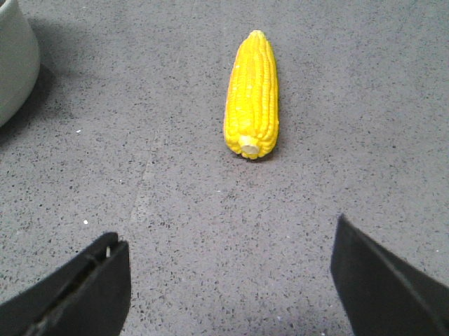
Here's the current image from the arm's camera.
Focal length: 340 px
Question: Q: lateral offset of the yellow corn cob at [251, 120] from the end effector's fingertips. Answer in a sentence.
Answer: The lateral offset of the yellow corn cob at [251, 120] from the gripper fingertips is 2.1 centimetres right.

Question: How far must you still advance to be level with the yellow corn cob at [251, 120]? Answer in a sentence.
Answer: Projected onto the approach axis, the distance from the fingertips to the yellow corn cob at [251, 120] comes to 19.8 centimetres.

